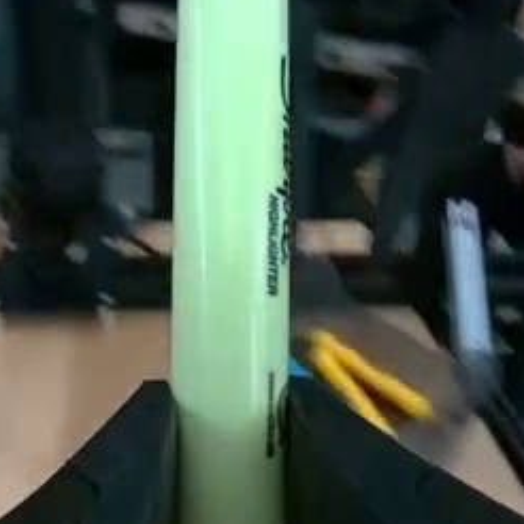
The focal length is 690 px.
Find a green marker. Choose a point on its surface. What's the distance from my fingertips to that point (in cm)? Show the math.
Where the fingertips would meet: at (229, 417), depth ≈ 11.0 cm
Green marker: at (233, 197), depth ≈ 9.9 cm
Forward = object depth - fingertip depth = 9.9 - 11.0 = -1.1 cm
Right of the fingertips ≈ 0.0 cm
Down from the fingertips ≈ -3.3 cm
Straight-line distance = sqrt(forward^2 + right^2 + down^2) = sqrt((-1.1)^2 + 0.0^2 + (-3.3)^2) = 3.5 cm
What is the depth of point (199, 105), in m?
0.10
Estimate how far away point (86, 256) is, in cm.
65.8
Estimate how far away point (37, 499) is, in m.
0.07
